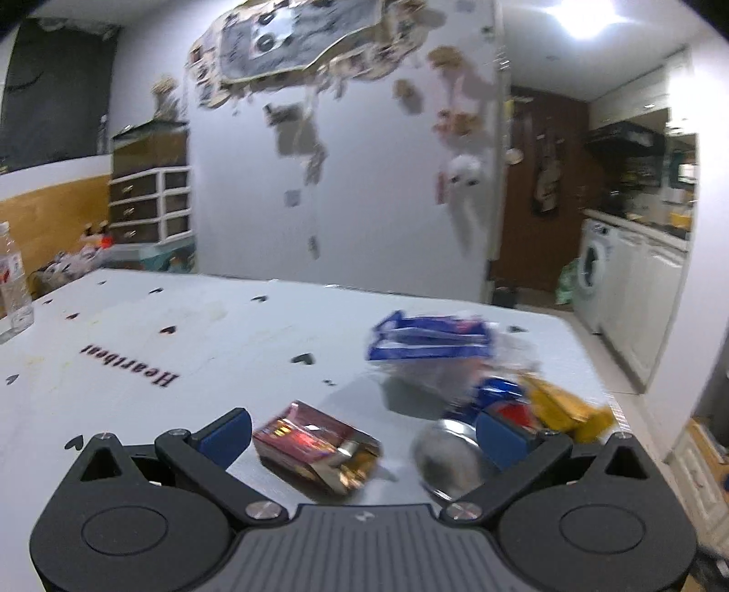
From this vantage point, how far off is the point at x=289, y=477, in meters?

The depth is 0.24 meters.

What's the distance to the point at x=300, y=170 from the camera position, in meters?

I'd estimate 1.06 meters.

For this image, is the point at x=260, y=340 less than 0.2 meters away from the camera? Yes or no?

No.

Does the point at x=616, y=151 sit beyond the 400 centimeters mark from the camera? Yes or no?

No.

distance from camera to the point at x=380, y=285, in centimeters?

116 centimeters from the camera.

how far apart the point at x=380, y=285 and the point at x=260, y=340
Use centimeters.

roughly 77 centimeters

